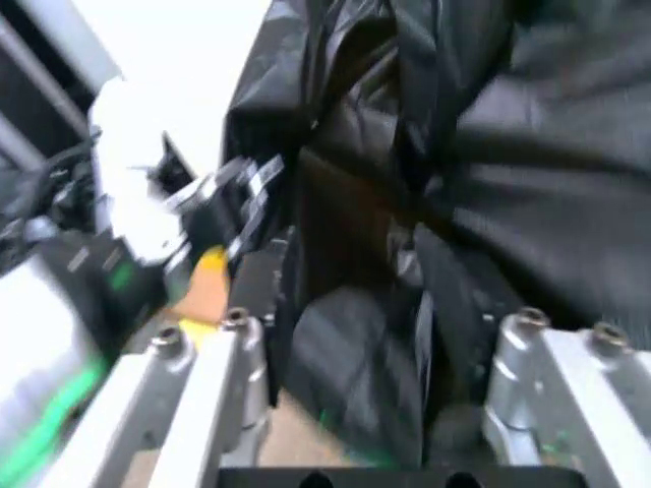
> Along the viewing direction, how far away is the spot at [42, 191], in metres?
About 0.78 metres
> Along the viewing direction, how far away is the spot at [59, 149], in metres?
About 0.94 metres
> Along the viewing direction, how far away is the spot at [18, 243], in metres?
About 0.59 metres
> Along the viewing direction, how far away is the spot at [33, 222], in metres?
About 0.60 metres
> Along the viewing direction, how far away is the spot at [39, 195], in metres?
About 0.76 metres
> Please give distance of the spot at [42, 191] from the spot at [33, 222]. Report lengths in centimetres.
About 23 centimetres
